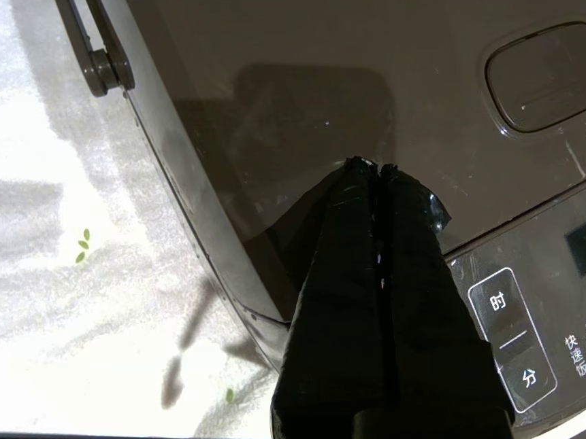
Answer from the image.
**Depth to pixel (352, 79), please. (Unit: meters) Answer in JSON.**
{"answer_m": 0.156}

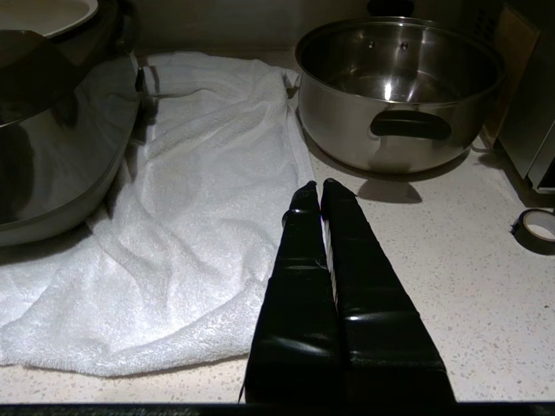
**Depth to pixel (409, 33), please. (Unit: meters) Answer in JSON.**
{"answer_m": 0.526}

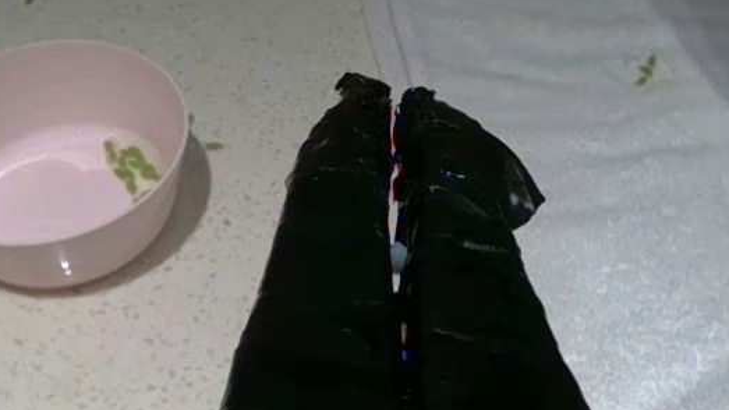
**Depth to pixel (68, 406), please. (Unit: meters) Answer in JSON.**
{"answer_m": 0.335}

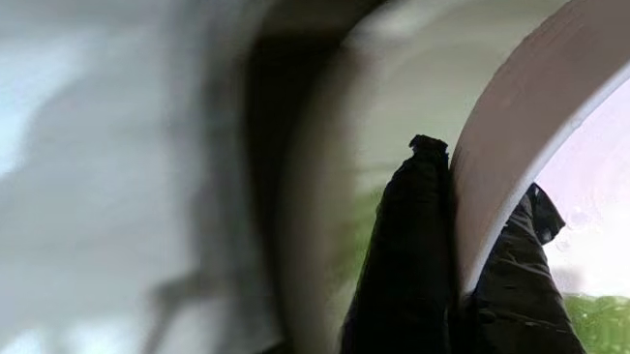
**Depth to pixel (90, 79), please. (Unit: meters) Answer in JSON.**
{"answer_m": 0.357}

